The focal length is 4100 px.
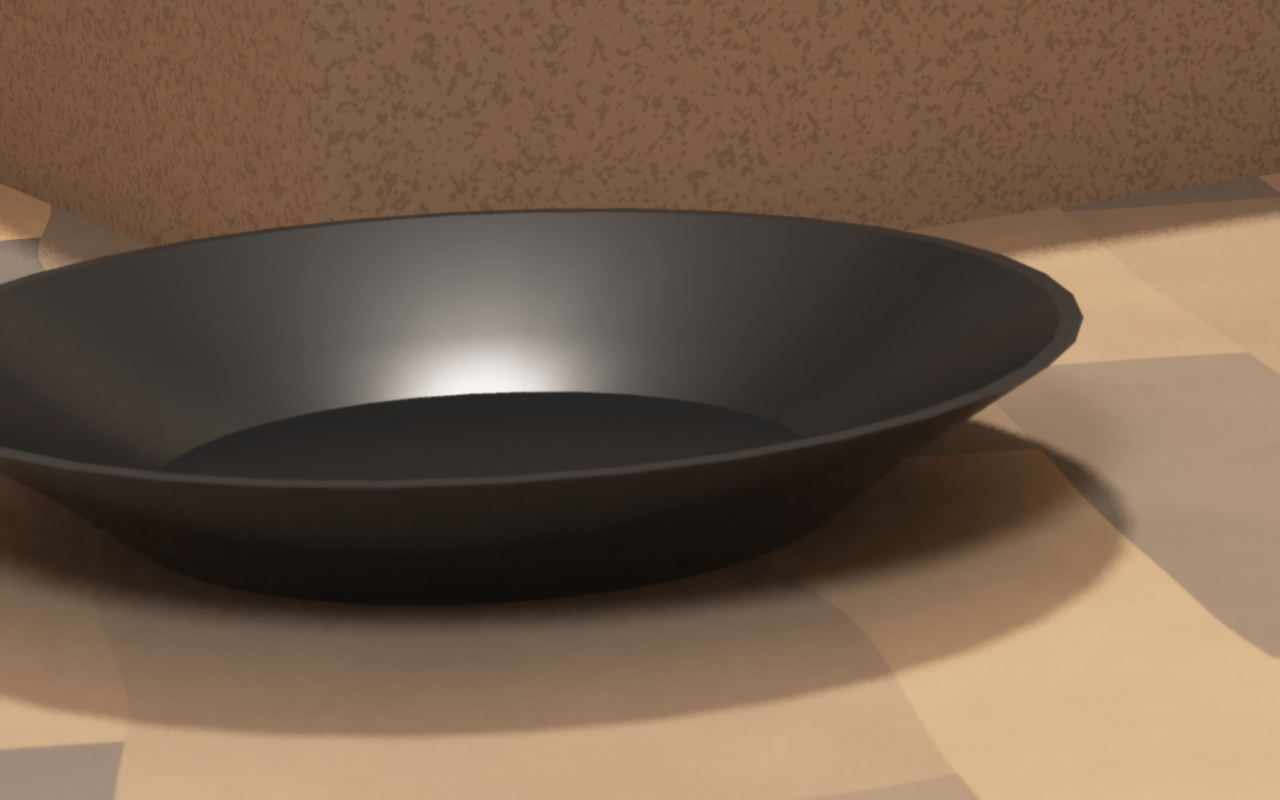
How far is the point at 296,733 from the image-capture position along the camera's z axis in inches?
18.21

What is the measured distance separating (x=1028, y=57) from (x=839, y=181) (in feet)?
0.142

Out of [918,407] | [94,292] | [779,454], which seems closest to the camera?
[779,454]

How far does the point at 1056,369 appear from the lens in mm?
616

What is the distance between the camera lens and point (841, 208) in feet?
2.337

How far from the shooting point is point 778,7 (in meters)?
0.698

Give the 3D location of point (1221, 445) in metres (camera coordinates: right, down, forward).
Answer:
(0.081, 0.006, 0.569)

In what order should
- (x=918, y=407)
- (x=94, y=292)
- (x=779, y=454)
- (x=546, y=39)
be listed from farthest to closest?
(x=546, y=39) > (x=94, y=292) > (x=918, y=407) > (x=779, y=454)

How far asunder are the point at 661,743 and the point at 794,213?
26.4 centimetres

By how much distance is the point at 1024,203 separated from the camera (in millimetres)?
731

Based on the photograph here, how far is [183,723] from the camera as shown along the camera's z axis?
1.535ft

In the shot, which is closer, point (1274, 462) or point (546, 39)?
point (1274, 462)

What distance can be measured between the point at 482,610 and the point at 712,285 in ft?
0.375

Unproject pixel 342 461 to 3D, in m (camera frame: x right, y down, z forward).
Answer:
(-0.041, 0.008, 0.564)

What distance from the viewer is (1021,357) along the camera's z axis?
1.754ft

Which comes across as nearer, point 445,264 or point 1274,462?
point 1274,462

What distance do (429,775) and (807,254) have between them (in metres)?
0.176

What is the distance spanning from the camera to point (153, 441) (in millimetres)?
571

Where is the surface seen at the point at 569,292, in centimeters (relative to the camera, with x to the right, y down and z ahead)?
(-1.1, -1.6, 61.4)

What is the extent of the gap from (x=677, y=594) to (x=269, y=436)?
0.300 ft

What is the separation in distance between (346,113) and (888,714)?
0.231 m

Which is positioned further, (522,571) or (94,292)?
(94,292)

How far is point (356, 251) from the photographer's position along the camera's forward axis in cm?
61.9
